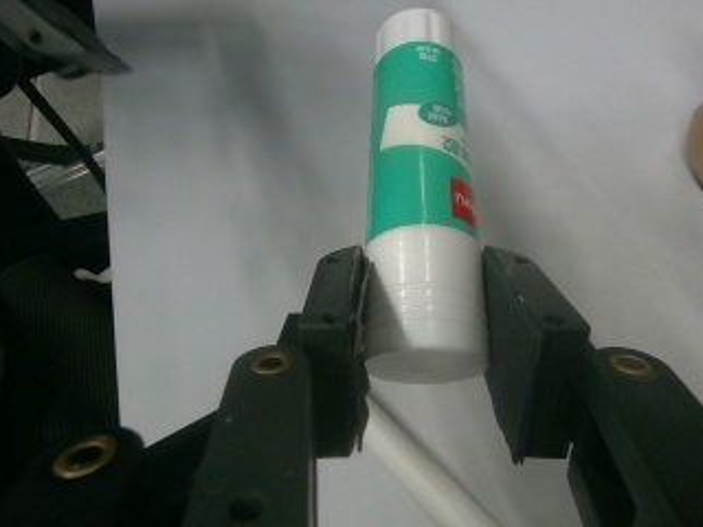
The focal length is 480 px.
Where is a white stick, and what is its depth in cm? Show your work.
Position in the image: (444, 499)
Edges: (407, 487), (433, 461)
Size in the image = sqrt((433 - 407)^2 + (487 - 461)^2) = 37 px
Actual size ≈ 1.2 cm
Depth = focal length * actual size / size in the image = 480 * 1.2 / 37 = 15.6 cm
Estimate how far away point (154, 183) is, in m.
0.256
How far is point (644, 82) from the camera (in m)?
0.219
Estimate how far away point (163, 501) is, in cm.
6.0
